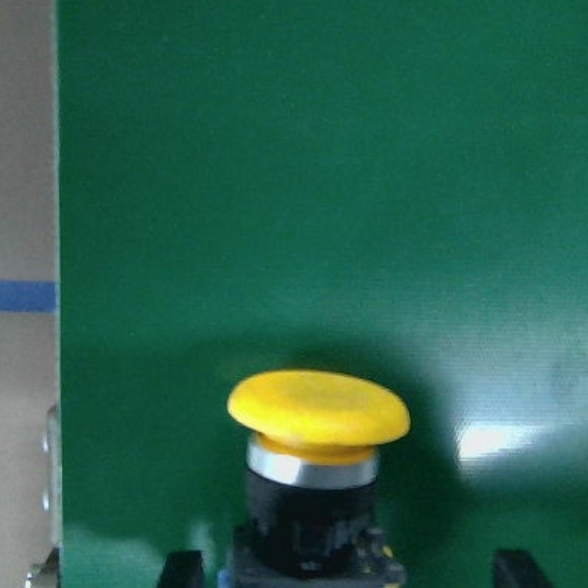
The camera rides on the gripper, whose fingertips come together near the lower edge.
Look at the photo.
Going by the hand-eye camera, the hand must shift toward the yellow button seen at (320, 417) up.
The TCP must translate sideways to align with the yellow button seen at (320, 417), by 0.8 cm left.
